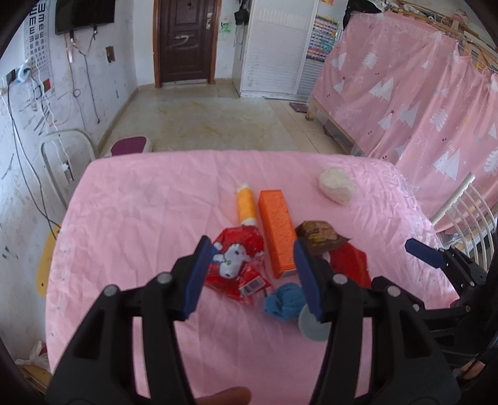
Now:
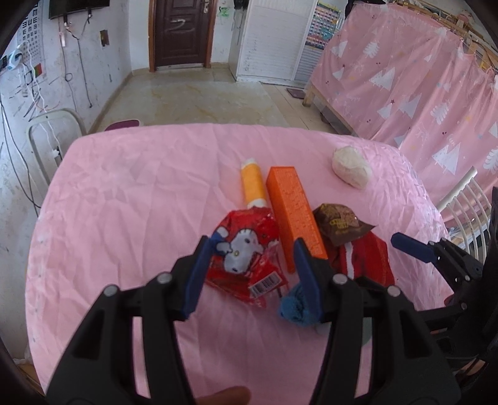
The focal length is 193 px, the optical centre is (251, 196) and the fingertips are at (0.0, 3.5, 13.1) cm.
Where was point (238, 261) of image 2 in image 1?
[230, 268]
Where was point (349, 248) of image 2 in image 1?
[326, 258]
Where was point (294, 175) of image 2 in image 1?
[280, 197]
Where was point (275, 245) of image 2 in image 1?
[261, 255]
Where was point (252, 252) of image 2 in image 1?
[241, 261]
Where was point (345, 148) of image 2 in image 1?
[329, 170]
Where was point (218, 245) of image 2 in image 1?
[214, 256]
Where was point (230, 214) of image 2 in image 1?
[223, 232]
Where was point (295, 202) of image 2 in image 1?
[280, 220]
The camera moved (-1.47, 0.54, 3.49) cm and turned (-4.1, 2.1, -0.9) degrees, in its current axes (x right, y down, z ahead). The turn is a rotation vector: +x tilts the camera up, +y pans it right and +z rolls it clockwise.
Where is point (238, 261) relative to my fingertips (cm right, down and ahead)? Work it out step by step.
Same point in image 1: (230, 268)
Lens distortion: small
With the camera's turn undone = (230, 268) rotated by (4.1, -2.1, 0.9) degrees = (222, 253)
Shift in x = 222 - 238 = -16 px
Pixels from centre = 222 - 251 = -29 px
Depth = (focal length * move right - pixels from centre * move ahead) / shift = (193 * (-1.47) - (-29) * 3.49) / (-16) = (-283.71 - (-101.21)) / (-16) = -182.5 / (-16) = 11.4 cm
Right of the camera ~ -0.8 cm
Down from the camera ~ 4.0 cm
Offset = (right, down, depth) - fingertips = (-0.8, 4.0, 11.4) - (0.0, 3.5, 13.1) = (-0.8, 0.5, -1.7) cm
If I closed now, would that point be between the fingertips? yes
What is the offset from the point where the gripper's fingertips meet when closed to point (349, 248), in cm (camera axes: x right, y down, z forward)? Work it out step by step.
Same point in image 1: (326, 258)
Lens distortion: too large to triangulate
Estimated depth ~ 13.4 cm
Right of the camera ~ 7.7 cm
Down from the camera ~ 4.1 cm
Offset = (right, down, depth) - fingertips = (7.7, 4.1, 13.4) - (0.0, 3.5, 13.1) = (7.7, 0.6, 0.3) cm
If I closed now, would that point be between the fingertips? no
